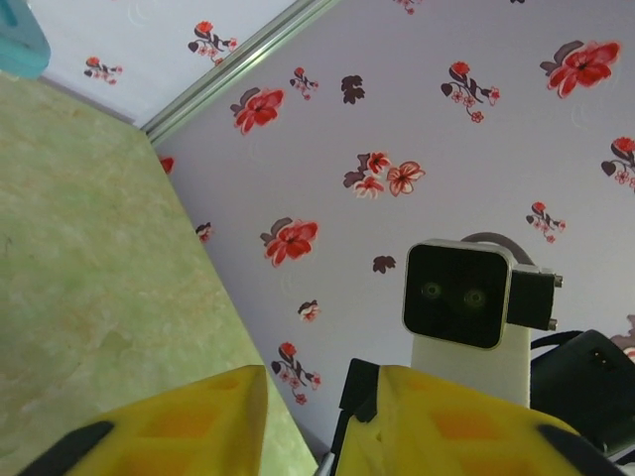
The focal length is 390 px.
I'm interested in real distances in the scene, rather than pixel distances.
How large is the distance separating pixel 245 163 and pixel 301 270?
24.7 centimetres

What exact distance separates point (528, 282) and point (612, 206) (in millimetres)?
611

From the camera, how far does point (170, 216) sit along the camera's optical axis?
68.5 centimetres

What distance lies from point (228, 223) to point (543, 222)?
57.7 centimetres

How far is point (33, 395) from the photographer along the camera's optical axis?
1.050ft

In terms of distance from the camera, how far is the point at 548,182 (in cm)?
64.7

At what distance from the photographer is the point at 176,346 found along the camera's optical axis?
0.51 m

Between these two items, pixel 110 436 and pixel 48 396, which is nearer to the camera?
pixel 110 436

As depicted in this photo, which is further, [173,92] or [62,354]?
[173,92]

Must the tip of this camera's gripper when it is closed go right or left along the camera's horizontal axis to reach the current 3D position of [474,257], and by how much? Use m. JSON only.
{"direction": "right", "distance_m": 0.063}

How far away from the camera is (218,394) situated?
0.245 feet

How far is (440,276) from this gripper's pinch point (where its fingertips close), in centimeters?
8.7

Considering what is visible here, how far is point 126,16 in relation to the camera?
0.59 metres

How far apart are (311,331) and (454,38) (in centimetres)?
59.9

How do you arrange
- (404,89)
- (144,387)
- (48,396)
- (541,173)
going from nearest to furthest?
(48,396)
(144,387)
(541,173)
(404,89)

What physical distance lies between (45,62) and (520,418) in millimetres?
355

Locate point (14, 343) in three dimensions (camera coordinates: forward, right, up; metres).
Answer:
(0.331, -0.260, -0.091)

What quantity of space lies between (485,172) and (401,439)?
0.68 m

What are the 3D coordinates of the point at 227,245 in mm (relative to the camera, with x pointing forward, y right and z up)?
(791, -182, -16)

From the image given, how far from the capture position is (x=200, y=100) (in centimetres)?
80.7

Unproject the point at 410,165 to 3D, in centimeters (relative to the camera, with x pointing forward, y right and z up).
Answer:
(70.9, 16.9, 13.2)

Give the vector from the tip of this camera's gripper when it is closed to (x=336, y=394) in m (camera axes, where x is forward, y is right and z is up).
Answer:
(0.620, 0.034, -0.258)

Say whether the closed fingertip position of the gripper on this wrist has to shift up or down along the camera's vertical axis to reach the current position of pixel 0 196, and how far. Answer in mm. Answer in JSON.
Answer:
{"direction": "up", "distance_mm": 73}

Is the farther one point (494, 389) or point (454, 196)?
point (454, 196)

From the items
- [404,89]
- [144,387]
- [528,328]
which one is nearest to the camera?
[528,328]

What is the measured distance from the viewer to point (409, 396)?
0.241 feet

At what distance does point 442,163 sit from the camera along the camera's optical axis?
69.5 cm
